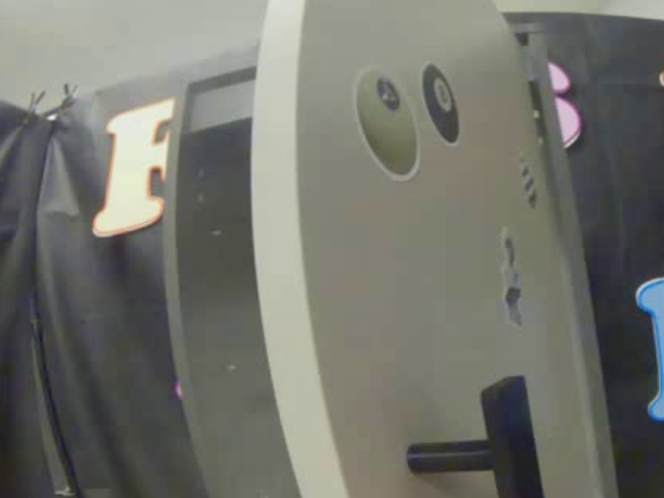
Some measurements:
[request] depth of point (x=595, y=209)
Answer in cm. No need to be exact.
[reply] 23
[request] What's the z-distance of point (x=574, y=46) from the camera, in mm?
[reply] 252
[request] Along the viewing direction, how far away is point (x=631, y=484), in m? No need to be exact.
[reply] 0.20
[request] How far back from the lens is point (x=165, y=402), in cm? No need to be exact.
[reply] 30
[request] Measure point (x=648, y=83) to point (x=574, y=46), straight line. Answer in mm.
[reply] 48
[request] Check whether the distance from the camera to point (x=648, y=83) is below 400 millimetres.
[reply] Yes
